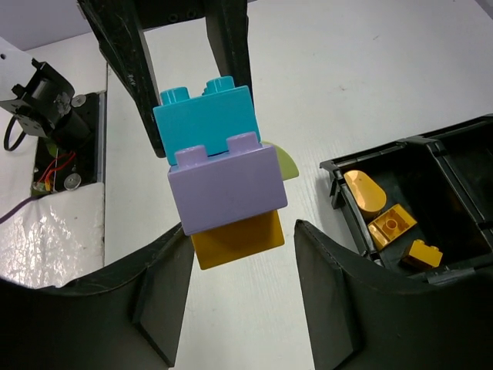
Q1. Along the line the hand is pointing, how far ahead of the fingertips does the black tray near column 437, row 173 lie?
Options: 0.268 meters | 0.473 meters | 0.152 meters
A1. 0.152 meters

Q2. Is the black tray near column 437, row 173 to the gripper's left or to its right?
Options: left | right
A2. right

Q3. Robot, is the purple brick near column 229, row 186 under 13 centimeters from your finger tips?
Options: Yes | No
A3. Yes

